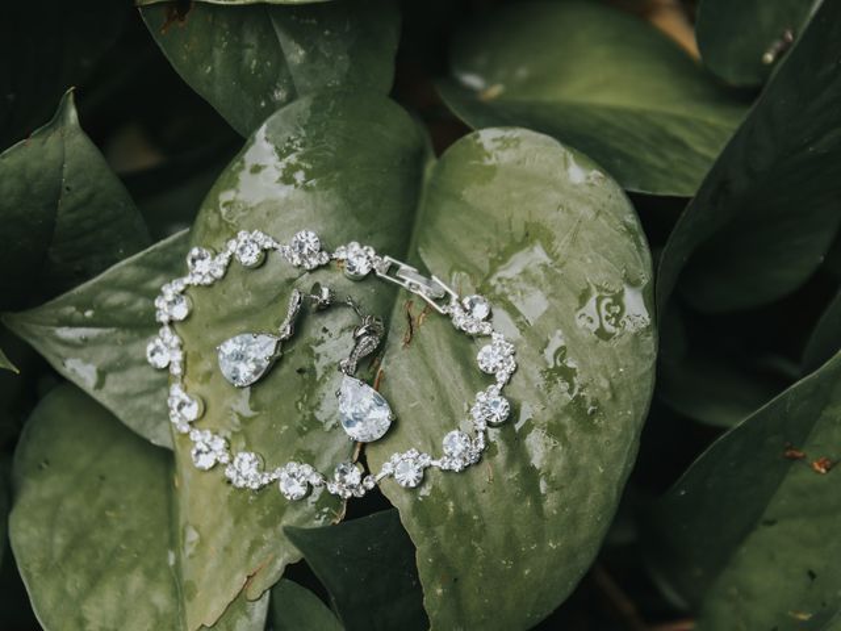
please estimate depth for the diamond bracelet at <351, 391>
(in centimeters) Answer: 27.0
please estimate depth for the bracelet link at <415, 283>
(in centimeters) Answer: 28.1
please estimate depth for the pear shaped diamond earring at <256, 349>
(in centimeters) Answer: 27.2
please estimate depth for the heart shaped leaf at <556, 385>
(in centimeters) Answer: 27.0
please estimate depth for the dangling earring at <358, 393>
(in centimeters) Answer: 26.9
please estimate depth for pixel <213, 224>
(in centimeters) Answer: 28.0
